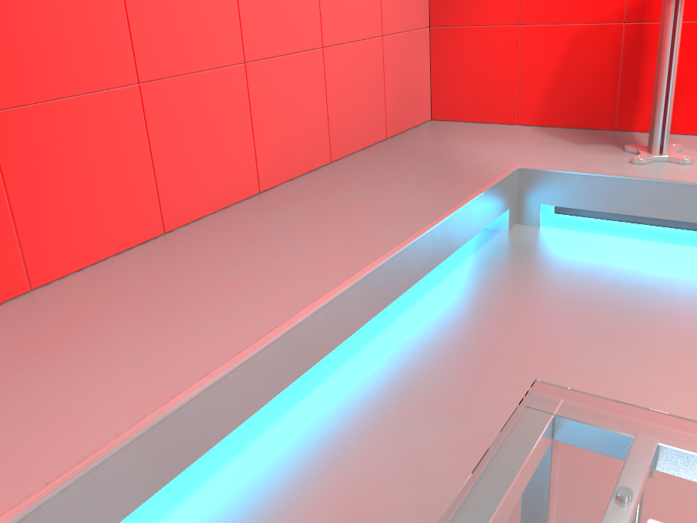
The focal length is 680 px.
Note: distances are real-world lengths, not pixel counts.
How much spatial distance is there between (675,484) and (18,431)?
1219 millimetres

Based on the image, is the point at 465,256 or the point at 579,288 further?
the point at 465,256

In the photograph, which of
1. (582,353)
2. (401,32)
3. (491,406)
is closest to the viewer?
(491,406)

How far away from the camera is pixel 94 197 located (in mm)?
2057

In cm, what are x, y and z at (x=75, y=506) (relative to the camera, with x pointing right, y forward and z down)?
(-47, 119, 42)

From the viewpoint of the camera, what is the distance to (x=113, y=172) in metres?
2.10

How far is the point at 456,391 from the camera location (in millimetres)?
1780

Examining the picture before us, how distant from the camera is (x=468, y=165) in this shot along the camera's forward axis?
288 cm

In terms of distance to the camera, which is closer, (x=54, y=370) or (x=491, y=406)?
(x=54, y=370)

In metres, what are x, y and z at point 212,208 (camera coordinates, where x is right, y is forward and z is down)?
(-0.49, 2.49, -0.19)

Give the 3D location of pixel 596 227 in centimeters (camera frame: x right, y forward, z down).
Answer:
(103, 281, -14)

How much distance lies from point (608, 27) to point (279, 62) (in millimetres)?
1595

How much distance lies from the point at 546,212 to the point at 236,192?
4.30 feet

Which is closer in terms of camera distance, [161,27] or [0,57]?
[0,57]

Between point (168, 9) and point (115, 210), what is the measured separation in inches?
26.2

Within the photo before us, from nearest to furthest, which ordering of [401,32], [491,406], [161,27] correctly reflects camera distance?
1. [491,406]
2. [161,27]
3. [401,32]

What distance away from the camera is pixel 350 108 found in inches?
123

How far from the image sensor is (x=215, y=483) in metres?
1.51

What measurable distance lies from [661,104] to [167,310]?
2.08 m

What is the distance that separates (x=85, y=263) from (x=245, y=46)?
0.99 meters

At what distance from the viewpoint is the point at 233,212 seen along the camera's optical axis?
2.49m

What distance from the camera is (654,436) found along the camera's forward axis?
50cm

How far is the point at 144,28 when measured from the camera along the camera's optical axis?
2106mm
